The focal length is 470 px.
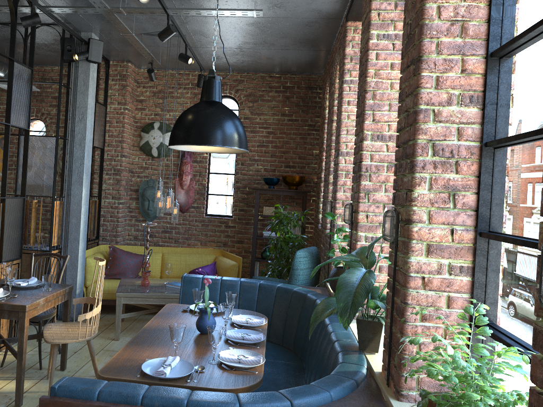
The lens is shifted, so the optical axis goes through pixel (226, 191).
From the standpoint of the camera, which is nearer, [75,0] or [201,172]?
[75,0]

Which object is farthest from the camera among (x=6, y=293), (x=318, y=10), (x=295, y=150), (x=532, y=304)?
(x=295, y=150)

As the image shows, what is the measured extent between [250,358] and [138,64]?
5.11 m

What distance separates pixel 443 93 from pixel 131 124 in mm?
5423

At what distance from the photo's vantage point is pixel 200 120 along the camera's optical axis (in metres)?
2.80

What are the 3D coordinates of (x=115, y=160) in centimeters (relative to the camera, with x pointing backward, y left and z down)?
(-650, 156, -43)

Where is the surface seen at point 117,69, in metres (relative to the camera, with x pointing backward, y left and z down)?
(-6.51, 1.53, -1.70)

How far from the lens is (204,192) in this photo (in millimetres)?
6734

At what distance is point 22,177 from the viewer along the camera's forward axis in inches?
179

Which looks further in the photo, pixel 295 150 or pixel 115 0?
pixel 295 150

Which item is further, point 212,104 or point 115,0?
point 115,0

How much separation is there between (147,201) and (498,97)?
5.44 metres

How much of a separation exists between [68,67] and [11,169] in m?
2.46

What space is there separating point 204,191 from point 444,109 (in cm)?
507

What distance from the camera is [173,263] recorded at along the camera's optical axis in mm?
6379

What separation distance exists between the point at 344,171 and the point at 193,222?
3.02m

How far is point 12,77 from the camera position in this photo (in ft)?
13.9

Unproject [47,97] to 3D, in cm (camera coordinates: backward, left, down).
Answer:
(-700, 269, -141)

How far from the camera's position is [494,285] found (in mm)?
1711

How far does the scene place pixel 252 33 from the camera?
505 cm

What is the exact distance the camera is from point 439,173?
1.81 m

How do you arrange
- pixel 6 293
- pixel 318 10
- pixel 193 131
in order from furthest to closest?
pixel 318 10 → pixel 6 293 → pixel 193 131

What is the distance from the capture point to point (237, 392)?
224 cm
